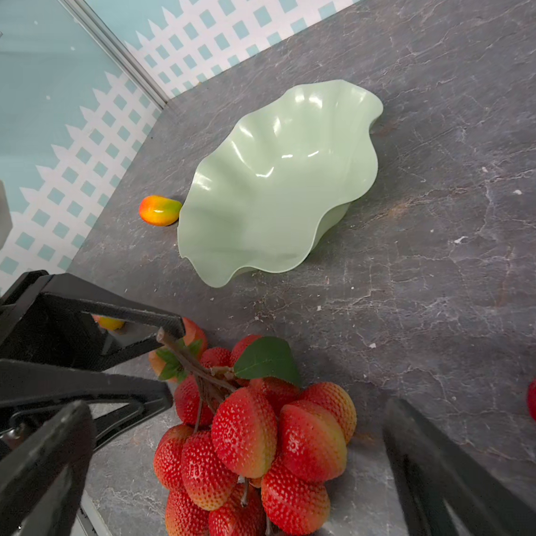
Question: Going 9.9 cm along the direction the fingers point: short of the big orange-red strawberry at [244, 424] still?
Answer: No

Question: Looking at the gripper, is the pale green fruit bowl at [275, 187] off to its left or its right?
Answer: right

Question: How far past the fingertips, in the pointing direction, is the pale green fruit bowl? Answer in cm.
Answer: 30.4

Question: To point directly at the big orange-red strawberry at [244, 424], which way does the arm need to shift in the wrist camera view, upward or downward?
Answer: down

